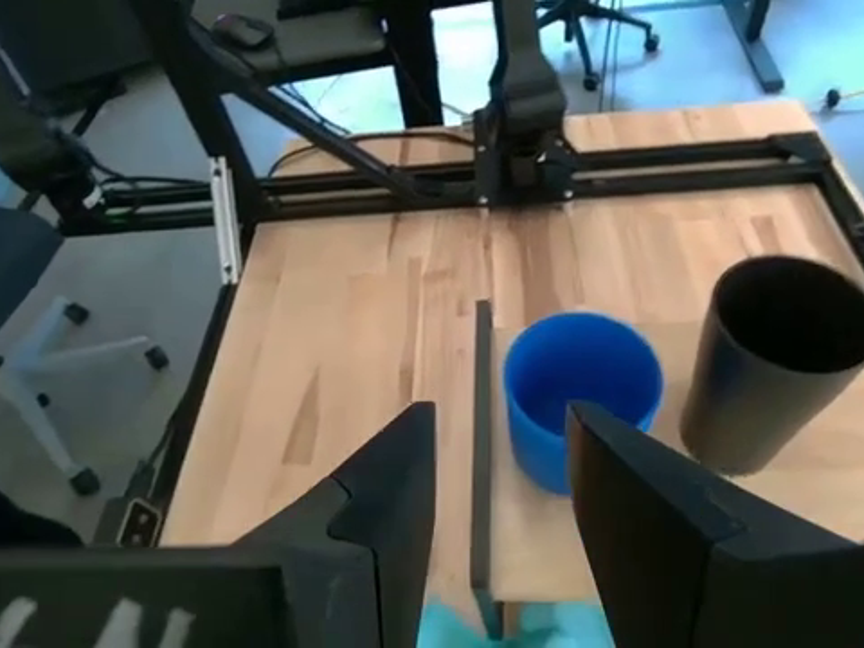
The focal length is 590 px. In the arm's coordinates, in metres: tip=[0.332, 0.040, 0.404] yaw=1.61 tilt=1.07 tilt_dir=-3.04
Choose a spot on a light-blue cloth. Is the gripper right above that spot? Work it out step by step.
Light-blue cloth: pixel (567, 618)
Where the gripper would land: below the image
Gap right in the image ≈ 0.032 m
Gap up in the image ≈ 0.059 m
Image right, in the arm's axes = (cos(yaw), sin(yaw)) = (cos(1.61), sin(1.61)) = (-0.039, 0.999)
Image up, in the arm's axes = (-sin(yaw), cos(yaw)) = (-0.999, -0.039)
Move = gap right × image right + gap up × image up = 0.032 × (-0.039, 0.999) + 0.059 × (-0.999, -0.039) = (-0.060, 0.030) m
New position = tip + move = (0.332, 0.040) + (-0.060, 0.030) = (0.272, 0.070) m
Distance to move = √((-0.060)² + 0.030²) = 0.067 m
Lined up (within 0.02 m)? 0.067 ≥ 0.02, so no
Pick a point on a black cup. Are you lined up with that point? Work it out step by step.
Black cup: pixel (794, 330)
Where the gripper would land: below the image
Gap right in the image ≈ 0.159 m
Gap up in the image ≈ 0.151 m
Image right, in the arm's axes = (cos(yaw), sin(yaw)) = (cos(1.61), sin(1.61)) = (-0.039, 0.999)
Image up, in the arm's axes = (-sin(yaw), cos(yaw)) = (-0.999, -0.039)
Move = gap right × image right + gap up × image up = 0.159 × (-0.039, 0.999) + 0.151 × (-0.999, -0.039) = (-0.157, 0.153) m
New position = tip + move = (0.332, 0.040) + (-0.157, 0.153) = (0.175, 0.193) m
Distance to move = √((-0.157)² + 0.153²) = 0.219 m
Lined up (within 0.02 m)? 0.219 ≥ 0.02, so no
